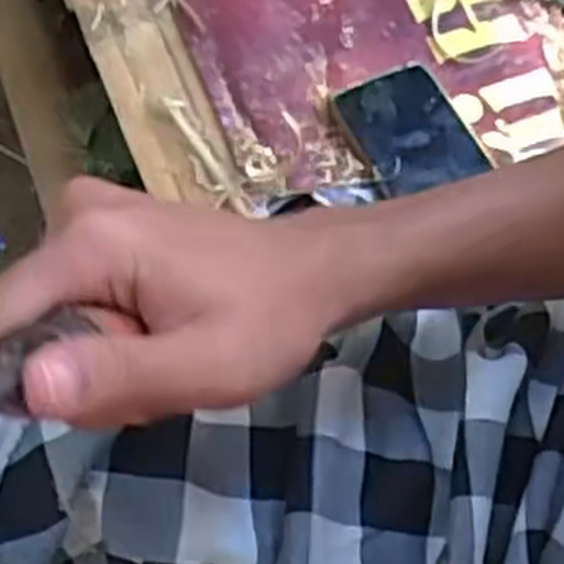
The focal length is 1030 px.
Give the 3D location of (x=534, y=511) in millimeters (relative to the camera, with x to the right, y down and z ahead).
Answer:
(91, 83, 374)

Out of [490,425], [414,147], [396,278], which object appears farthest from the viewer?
[414,147]

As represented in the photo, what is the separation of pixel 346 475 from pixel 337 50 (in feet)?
1.301

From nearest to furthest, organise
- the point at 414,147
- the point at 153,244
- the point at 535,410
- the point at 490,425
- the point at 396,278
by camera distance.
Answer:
the point at 153,244 → the point at 396,278 → the point at 490,425 → the point at 535,410 → the point at 414,147

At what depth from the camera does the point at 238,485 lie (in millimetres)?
395

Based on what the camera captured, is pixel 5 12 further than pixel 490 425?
Yes

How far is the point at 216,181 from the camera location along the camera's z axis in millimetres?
662

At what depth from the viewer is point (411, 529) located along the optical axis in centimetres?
40.0

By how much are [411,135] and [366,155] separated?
0.035 m

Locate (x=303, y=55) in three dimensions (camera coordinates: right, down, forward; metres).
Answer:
(0.015, -0.157, 0.712)

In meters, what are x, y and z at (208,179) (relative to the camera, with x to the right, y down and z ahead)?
(-0.047, -0.066, 0.668)

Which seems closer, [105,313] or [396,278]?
[105,313]

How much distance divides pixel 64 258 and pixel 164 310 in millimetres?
30

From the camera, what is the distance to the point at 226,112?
69.1cm

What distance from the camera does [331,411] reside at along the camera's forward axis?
391mm

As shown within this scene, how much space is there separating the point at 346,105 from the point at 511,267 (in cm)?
34.8

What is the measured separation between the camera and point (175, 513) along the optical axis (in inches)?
14.91

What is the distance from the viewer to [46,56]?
1.010 metres

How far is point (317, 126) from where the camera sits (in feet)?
2.267

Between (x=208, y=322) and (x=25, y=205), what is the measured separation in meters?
0.903

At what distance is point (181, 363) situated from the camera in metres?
0.267

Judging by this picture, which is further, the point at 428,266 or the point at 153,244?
the point at 428,266

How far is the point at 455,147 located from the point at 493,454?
338mm
